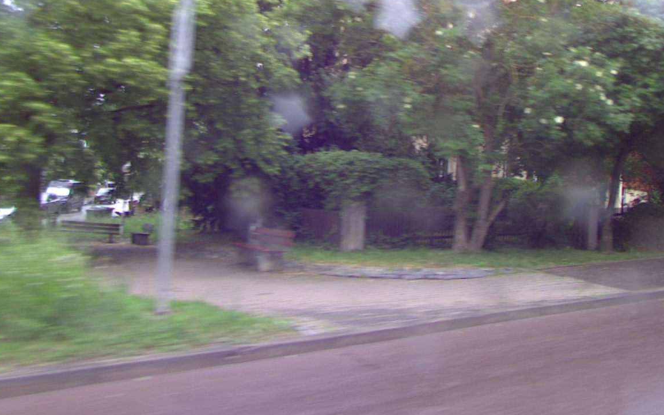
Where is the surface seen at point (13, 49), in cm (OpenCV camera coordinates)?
(-503, -239, 866)

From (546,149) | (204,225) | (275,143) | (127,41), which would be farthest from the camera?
(204,225)

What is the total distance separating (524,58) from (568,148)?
237cm

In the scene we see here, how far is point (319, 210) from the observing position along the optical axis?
46.9 ft

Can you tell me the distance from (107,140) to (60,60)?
400cm

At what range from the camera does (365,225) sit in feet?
42.7

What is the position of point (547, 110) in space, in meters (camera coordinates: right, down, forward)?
(3.58, -1.55, 9.54)

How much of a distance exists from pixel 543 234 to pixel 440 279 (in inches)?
281

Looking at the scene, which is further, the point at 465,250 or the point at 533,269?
the point at 465,250

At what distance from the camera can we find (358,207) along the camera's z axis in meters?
12.8

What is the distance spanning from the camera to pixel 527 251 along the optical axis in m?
12.4

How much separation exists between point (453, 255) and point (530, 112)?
289 centimetres

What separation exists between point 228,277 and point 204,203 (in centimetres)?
1239

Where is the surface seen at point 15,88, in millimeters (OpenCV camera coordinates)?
(-4820, -1734, 8364)

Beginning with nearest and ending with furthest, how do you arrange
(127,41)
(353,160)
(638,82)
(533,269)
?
1. (127,41)
2. (533,269)
3. (638,82)
4. (353,160)

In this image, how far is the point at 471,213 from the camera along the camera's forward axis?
46.2 ft

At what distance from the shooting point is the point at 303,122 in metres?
18.4

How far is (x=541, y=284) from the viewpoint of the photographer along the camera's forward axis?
8.43 meters

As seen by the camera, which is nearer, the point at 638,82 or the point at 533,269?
the point at 533,269

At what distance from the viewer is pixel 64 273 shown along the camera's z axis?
5.59m

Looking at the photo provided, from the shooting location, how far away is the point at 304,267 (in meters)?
10.2

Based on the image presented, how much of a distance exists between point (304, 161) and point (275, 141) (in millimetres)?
1234

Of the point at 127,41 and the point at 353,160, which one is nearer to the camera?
the point at 127,41
